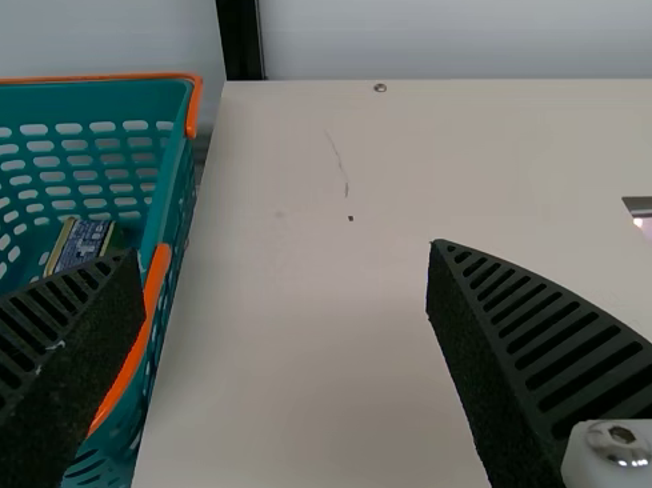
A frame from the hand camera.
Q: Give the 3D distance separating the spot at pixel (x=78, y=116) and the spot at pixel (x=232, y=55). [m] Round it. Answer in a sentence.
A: A straight line from the spot at pixel (x=78, y=116) to the spot at pixel (x=232, y=55) would be 0.17 meters long.
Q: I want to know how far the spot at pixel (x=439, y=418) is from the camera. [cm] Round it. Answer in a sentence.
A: In camera coordinates, the spot at pixel (x=439, y=418) has a depth of 31 centimeters.
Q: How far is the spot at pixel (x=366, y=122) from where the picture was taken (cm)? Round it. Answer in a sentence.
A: The estimated depth of the spot at pixel (x=366, y=122) from the camera is 51 centimeters.
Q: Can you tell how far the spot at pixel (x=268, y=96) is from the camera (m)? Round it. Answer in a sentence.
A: Along the camera's viewing axis, the spot at pixel (x=268, y=96) is 0.54 meters out.
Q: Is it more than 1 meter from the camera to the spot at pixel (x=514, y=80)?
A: No
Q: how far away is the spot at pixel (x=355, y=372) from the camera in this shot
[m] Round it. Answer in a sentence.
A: From where the picture was taken, the spot at pixel (x=355, y=372) is about 0.33 meters away.
